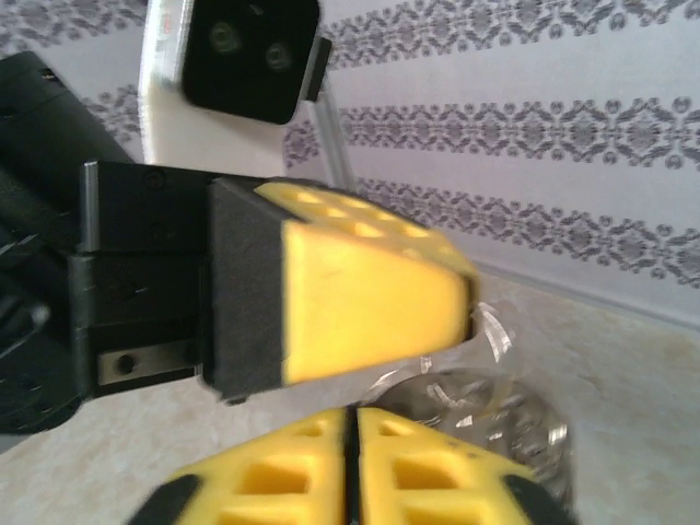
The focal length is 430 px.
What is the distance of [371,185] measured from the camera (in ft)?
2.704

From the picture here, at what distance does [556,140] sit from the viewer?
50.7cm

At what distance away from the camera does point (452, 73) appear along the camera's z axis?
0.570 m

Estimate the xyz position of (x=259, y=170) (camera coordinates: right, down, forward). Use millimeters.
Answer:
(-32, -35, 153)

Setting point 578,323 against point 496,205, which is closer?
point 578,323

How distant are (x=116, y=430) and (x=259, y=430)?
208 mm

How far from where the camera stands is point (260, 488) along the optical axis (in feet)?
0.232

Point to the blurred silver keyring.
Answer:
(498, 395)

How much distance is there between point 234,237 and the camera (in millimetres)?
104

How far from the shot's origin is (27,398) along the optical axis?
182 mm

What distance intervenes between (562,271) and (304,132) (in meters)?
0.495

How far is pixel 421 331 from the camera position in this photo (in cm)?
8.7

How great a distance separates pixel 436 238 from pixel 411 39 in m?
0.570

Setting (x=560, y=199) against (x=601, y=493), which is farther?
(x=560, y=199)

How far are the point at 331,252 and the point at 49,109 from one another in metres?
0.146

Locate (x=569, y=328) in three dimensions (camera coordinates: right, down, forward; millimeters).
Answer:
(260, 73, 509)

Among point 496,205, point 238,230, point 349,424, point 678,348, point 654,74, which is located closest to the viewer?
point 349,424

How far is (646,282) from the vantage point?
1.654 feet
